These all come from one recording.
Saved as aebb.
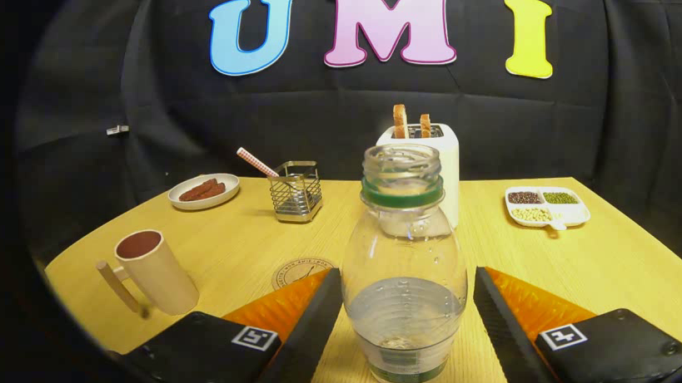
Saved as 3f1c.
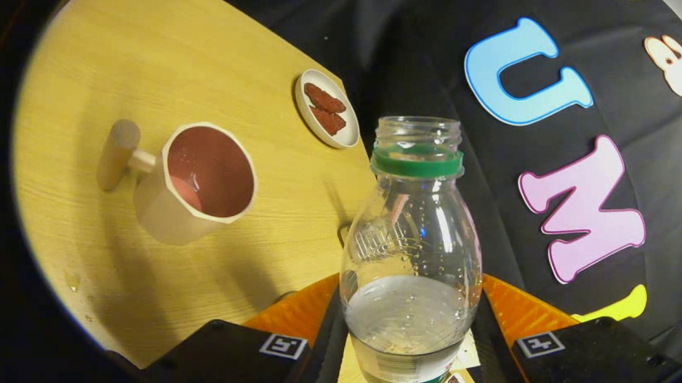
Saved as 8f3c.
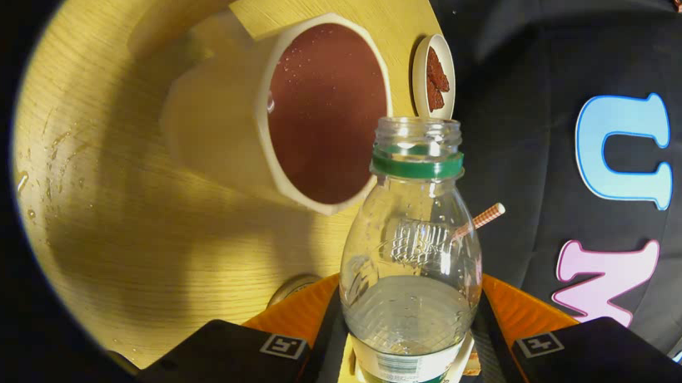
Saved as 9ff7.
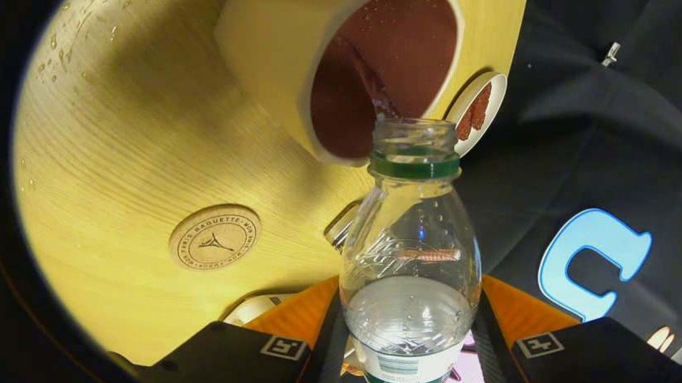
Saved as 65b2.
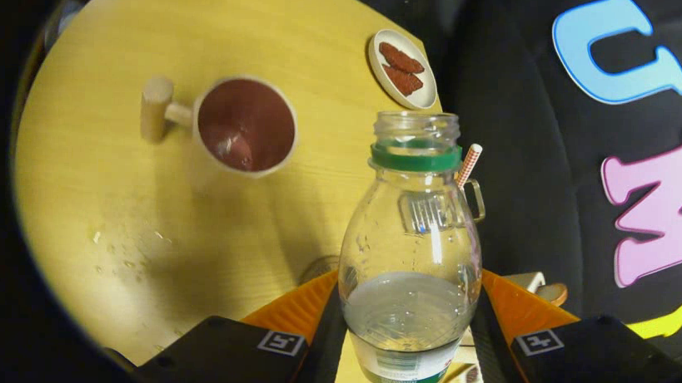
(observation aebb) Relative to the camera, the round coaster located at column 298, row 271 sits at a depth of 0.336 m.
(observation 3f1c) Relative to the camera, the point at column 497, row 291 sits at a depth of 0.102 m.
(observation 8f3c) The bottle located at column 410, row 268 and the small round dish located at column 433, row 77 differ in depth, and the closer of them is the bottle.
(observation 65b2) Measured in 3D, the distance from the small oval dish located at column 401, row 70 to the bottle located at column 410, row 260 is 0.526 m.
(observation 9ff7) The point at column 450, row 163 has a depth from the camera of 0.087 m.
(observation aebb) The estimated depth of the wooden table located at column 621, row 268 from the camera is 0.192 m.
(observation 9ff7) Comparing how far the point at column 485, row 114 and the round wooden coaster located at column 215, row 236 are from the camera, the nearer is the round wooden coaster located at column 215, row 236.
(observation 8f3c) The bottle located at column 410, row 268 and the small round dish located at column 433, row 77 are 0.471 m apart.
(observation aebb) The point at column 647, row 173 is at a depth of 0.408 m.
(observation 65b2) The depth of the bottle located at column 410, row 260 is 0.092 m.
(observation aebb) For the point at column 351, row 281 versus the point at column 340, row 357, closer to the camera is the point at column 351, row 281.
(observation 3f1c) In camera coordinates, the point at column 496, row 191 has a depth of 0.555 m.
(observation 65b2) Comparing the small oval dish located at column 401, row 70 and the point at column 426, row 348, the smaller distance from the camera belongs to the point at column 426, row 348.
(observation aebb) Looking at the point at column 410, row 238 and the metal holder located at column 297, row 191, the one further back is the metal holder located at column 297, row 191.
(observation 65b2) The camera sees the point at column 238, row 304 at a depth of 0.238 m.
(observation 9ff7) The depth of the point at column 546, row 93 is 0.577 m.
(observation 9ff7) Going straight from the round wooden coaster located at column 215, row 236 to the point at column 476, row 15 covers 0.449 m.
